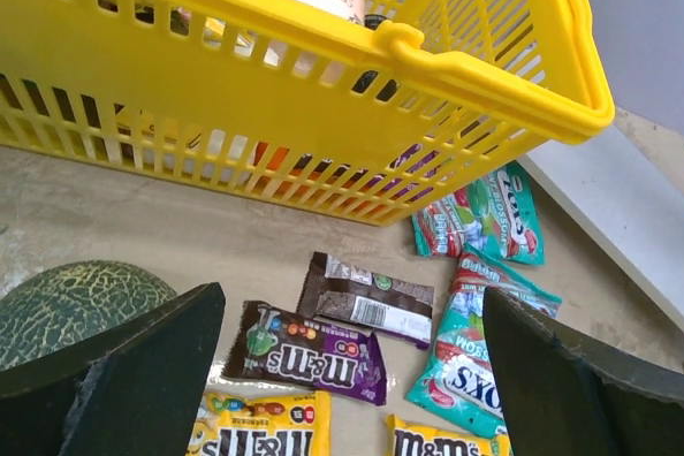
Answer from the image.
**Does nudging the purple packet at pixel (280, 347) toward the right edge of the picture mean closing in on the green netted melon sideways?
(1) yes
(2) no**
2

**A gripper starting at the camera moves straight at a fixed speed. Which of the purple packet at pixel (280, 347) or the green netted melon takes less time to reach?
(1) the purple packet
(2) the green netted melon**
2

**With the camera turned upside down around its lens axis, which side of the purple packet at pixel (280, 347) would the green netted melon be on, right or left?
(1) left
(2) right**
2

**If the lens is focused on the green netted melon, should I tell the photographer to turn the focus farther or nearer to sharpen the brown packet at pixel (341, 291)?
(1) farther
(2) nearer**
1

